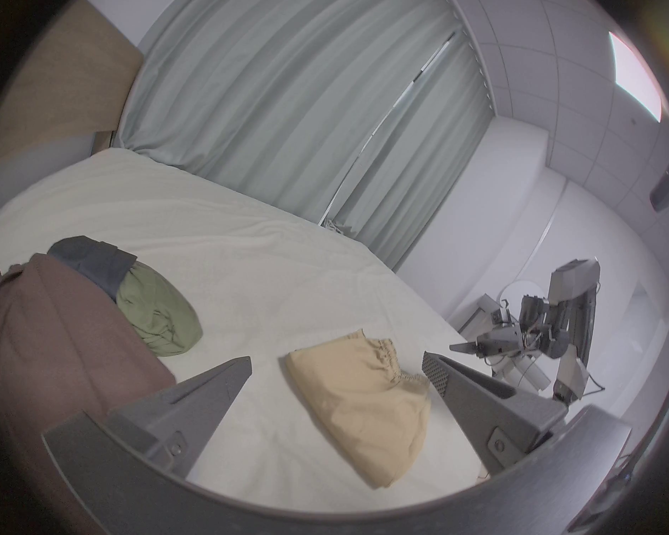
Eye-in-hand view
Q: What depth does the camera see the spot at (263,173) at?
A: 1001 mm
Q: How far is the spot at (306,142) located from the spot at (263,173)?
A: 331 mm
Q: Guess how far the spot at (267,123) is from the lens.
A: 823 mm
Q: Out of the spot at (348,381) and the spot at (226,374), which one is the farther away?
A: the spot at (348,381)
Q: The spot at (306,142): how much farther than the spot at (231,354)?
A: 764 mm
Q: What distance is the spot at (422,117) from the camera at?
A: 1163 mm
